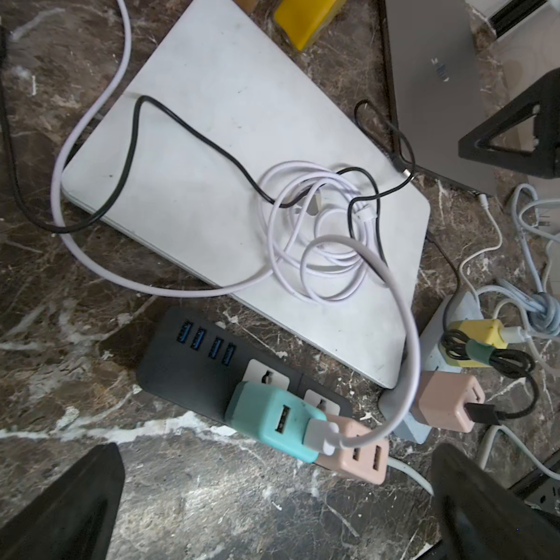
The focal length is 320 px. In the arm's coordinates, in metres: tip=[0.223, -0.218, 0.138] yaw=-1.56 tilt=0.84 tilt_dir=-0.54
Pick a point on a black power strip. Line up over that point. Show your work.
Black power strip: pixel (190, 362)
Where the gripper would land: (170, 406)
Offset right in the picture ≈ 0.003 m
Offset up in the picture ≈ 0.026 m
Picture right, in the arm's axes = (cos(yaw), sin(yaw)) = (cos(-1.56), sin(-1.56)) = (0.011, -1.000)
Picture up, in the arm's axes = (-sin(yaw), cos(yaw)) = (1.000, 0.011)
Move = offset right * picture right + offset up * picture up = 0.003 * (0.011, -1.000) + 0.026 * (1.000, 0.011) = (0.026, -0.003) m
Target = tip + move = (0.223, -0.218) + (0.026, -0.003) = (0.249, -0.221) m
Length of the move = sqrt(0.026^2 + (-0.003)^2) = 0.026 m
Lined up to begin with (within 0.02 m)? 0.026 >= 0.02, so no
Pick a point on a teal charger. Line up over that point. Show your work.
Teal charger: pixel (272, 420)
Where the gripper would land: (170, 406)
Offset right in the picture ≈ 0.032 m
Offset up in the picture ≈ 0.000 m
Picture right, in the arm's axes = (cos(yaw), sin(yaw)) = (cos(-1.56), sin(-1.56)) = (0.011, -1.000)
Picture up, in the arm's axes = (-sin(yaw), cos(yaw)) = (1.000, 0.011)
Move = offset right * picture right + offset up * picture up = 0.032 * (0.011, -1.000) + 0.000 * (1.000, 0.011) = (0.000, -0.032) m
Target = tip + move = (0.223, -0.218) + (0.000, -0.032) = (0.223, -0.250) m
Length of the move = sqrt(0.000^2 + (-0.032)^2) = 0.032 m
Lined up to begin with (within 0.02 m)? 0.032 >= 0.02, so no
